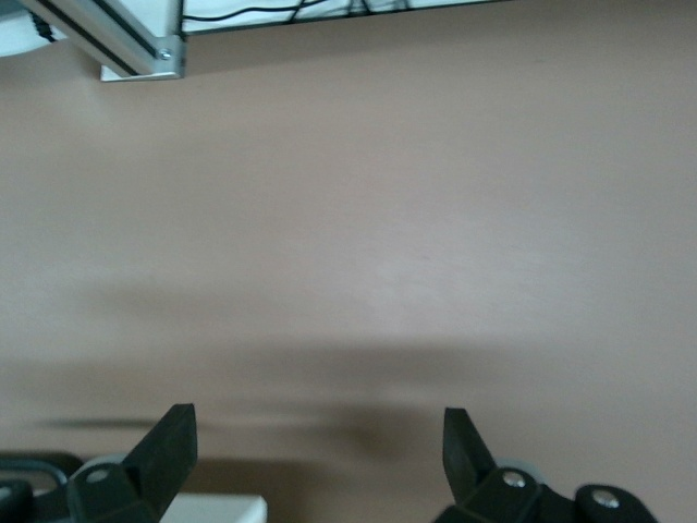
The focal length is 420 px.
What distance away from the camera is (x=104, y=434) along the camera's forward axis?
37.6 centimetres

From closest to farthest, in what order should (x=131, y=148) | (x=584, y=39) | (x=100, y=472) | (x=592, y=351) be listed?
(x=100, y=472) → (x=592, y=351) → (x=584, y=39) → (x=131, y=148)

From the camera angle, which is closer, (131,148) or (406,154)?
(406,154)

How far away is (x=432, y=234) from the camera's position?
34.5 cm

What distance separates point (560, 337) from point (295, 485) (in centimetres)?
24.0

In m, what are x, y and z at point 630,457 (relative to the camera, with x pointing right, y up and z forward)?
(0.201, -0.140, 0.301)

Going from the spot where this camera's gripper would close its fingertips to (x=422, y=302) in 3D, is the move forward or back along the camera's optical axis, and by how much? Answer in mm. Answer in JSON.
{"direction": "forward", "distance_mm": 177}

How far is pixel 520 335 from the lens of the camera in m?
0.32

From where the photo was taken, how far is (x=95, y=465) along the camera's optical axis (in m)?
0.11

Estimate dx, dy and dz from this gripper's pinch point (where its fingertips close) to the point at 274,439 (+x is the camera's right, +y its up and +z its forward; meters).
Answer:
(-0.052, -0.087, 0.184)

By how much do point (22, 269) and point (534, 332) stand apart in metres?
0.47

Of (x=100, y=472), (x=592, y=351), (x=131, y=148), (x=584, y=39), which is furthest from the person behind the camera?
(x=131, y=148)

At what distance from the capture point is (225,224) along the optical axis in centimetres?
37.9

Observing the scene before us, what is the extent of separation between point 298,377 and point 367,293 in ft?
0.30

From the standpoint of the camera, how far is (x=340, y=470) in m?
0.34

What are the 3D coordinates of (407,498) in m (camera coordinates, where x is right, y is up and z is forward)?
(0.044, -0.182, 0.324)

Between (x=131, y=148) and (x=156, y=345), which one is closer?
(x=156, y=345)

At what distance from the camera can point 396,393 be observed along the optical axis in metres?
0.34

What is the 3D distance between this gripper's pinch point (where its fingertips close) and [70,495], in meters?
0.09

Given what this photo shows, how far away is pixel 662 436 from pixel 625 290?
0.347 ft

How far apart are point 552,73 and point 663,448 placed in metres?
0.30

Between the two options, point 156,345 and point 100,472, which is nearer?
point 100,472

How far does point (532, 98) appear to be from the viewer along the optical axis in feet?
1.13

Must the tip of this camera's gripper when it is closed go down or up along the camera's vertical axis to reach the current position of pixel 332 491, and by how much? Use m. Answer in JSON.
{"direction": "down", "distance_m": 0.123}

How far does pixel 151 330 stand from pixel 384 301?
0.21 m

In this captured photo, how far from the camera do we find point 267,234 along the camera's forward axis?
0.37 metres

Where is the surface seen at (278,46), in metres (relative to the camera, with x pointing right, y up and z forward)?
(-0.068, 0.202, 0.391)
